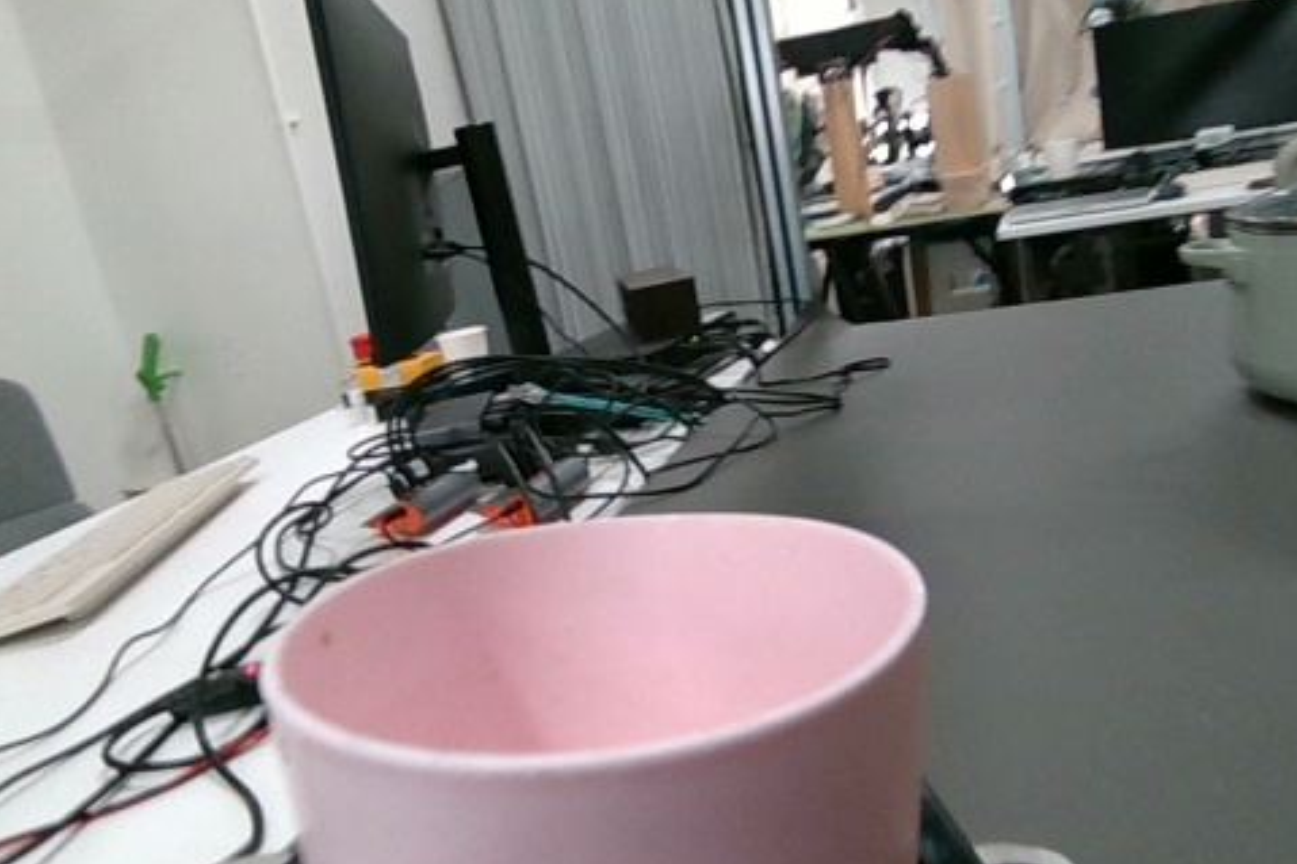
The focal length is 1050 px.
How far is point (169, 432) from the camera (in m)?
2.568
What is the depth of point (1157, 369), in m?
0.940
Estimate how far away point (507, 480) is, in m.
0.923
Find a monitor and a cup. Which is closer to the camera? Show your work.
Monitor: at (1236, 66), depth ≈ 266.6 cm
Cup: at (602, 759), depth ≈ 8.7 cm
Depths: 8.7 < 266.6
Answer: cup
